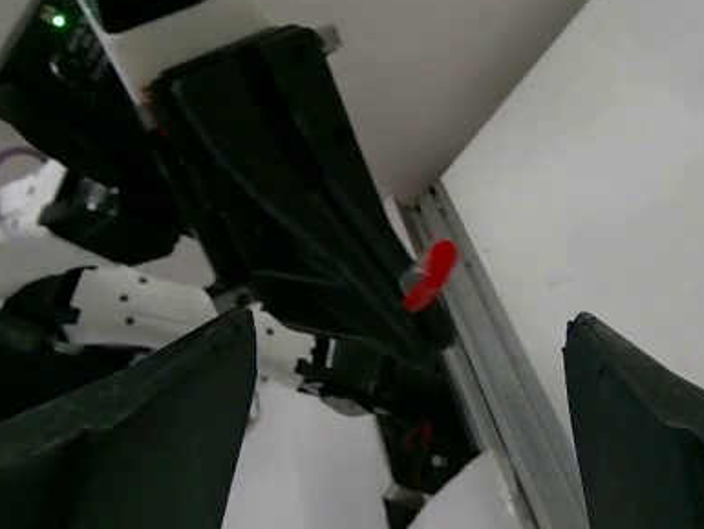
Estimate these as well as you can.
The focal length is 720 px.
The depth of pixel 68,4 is 29.9 centimeters.
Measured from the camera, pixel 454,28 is 78.9 centimeters away.
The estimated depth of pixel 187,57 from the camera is 26.3 centimeters.
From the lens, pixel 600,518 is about 11.3 centimeters away.
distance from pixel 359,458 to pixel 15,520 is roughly 72.7 centimeters
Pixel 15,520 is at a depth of 7.0 centimeters.
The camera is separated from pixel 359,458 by 77.4 centimeters.
